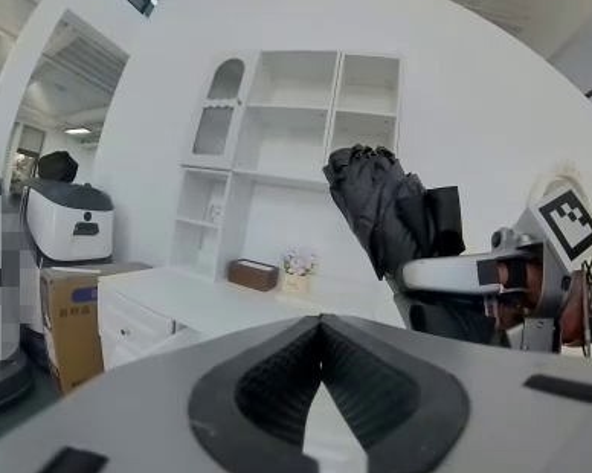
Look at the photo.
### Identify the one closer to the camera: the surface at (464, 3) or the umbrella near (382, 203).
The umbrella near (382, 203) is closer.

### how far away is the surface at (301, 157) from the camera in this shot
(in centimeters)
Around 114 cm.

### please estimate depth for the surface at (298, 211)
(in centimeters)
The camera is 117 cm from the surface at (298, 211).

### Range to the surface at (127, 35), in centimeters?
Depth: 143 cm.

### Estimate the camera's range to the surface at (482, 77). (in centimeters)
It's about 88 cm away.

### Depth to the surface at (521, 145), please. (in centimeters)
Looks like 85 cm.

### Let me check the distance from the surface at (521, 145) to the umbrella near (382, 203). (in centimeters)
Around 139 cm.

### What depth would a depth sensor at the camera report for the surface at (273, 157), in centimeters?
Looks like 118 cm.

